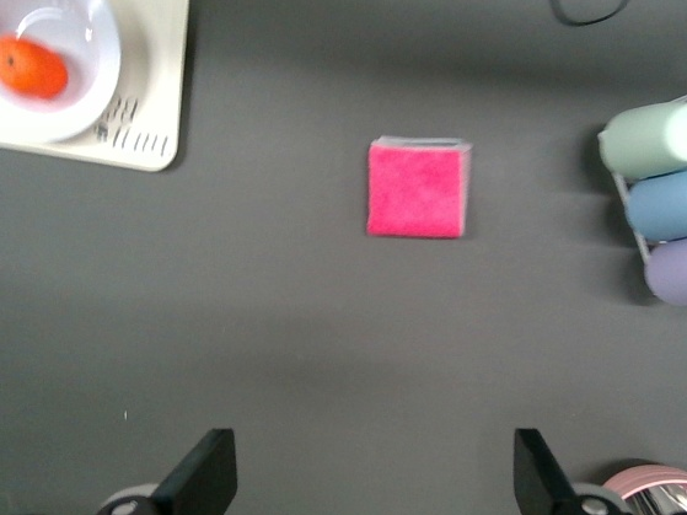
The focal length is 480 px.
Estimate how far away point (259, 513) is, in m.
0.697
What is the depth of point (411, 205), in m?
0.598
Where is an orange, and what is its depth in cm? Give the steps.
Position in the image: (33, 71)
Endpoints: (28, 94), (36, 43)
Span in pixels = √((36 - 28)² + (94 - 43)²) = 52 px
True span ≈ 6.1 cm
Depth = focal length · true span / span in pixels = 480 · 6.1 / 52 = 56.3 cm
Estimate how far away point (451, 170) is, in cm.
58.9
